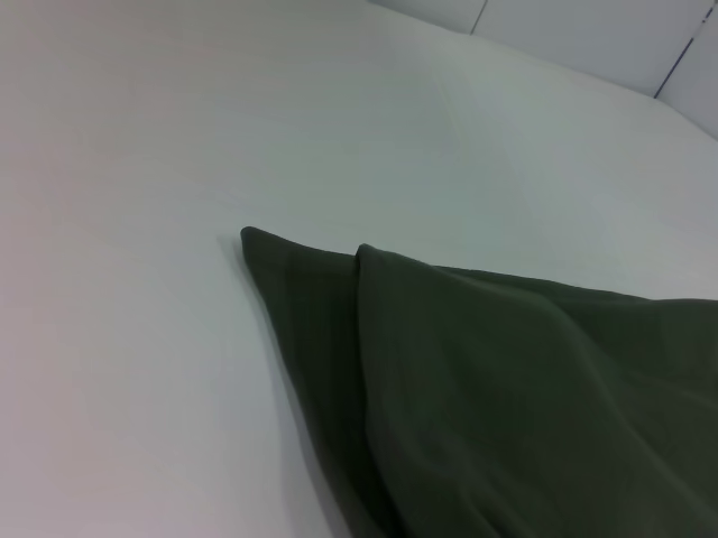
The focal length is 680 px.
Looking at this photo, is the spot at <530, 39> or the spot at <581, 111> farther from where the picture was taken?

the spot at <530, 39>

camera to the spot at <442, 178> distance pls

49.1 cm

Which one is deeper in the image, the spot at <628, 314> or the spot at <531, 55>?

the spot at <531, 55>

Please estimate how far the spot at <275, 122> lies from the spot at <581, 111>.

51.5 cm

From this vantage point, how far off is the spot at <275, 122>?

46.2 cm

